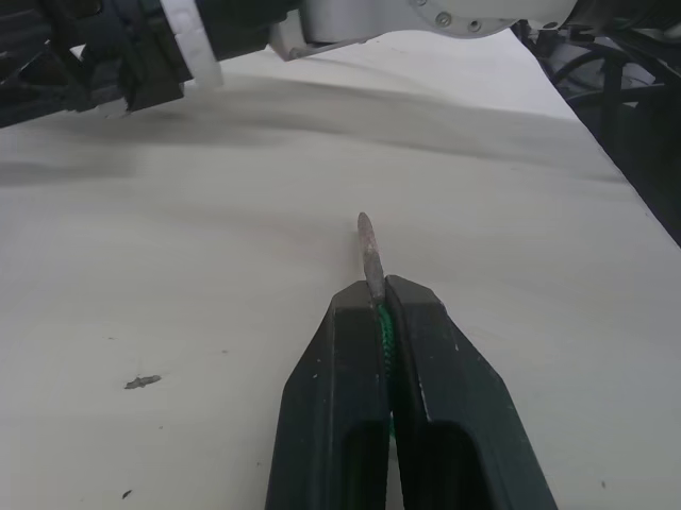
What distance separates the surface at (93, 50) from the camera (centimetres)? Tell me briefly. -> Measured from the camera, the surface at (93, 50) is 13.1 cm away.
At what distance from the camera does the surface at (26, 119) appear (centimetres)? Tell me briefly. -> In camera coordinates, the surface at (26, 119) has a depth of 13.8 cm.
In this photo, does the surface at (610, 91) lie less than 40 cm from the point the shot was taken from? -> No.
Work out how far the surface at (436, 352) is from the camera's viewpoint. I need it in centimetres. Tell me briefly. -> In camera coordinates, the surface at (436, 352) has a depth of 6.7 cm.
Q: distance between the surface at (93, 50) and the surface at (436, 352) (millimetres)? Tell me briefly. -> The straight-line distance between the surface at (93, 50) and the surface at (436, 352) is 139 mm.
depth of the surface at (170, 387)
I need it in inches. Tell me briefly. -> Seen from the camera, the surface at (170, 387) lies at a depth of 3.7 in.
